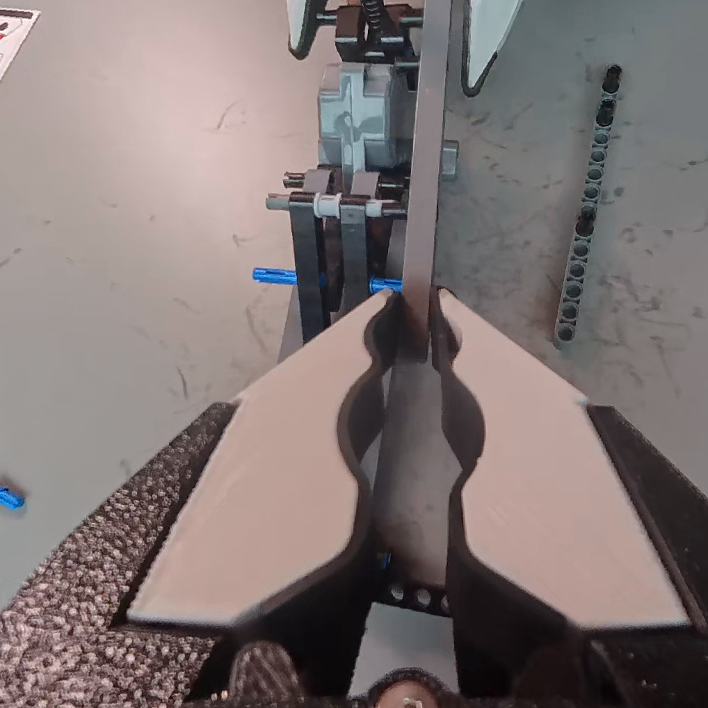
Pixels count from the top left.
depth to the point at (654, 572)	2.6 inches.
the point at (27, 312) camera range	9.8 inches.
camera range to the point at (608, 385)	7.0 inches.
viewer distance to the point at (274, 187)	9.4 inches.
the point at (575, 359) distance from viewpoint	7.2 inches.
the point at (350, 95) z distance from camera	6.9 inches.
